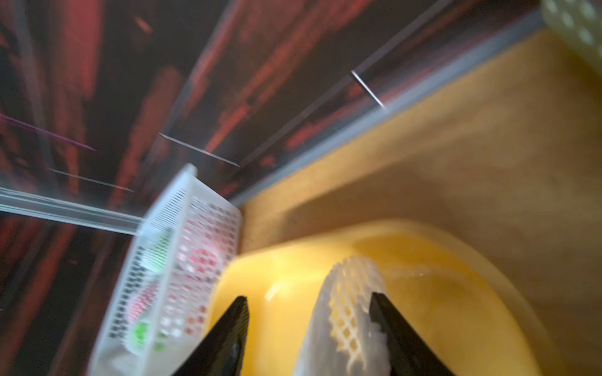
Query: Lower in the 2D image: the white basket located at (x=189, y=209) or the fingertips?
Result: The fingertips
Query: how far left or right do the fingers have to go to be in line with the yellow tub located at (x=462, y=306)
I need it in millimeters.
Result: 89 mm to the right
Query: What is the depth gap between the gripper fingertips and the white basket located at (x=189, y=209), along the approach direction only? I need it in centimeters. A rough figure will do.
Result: Roughly 17 cm
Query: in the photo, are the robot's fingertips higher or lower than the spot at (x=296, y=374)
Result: Higher
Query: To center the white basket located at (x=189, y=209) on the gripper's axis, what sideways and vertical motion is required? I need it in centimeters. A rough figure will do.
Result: 15 cm to the left and 6 cm down
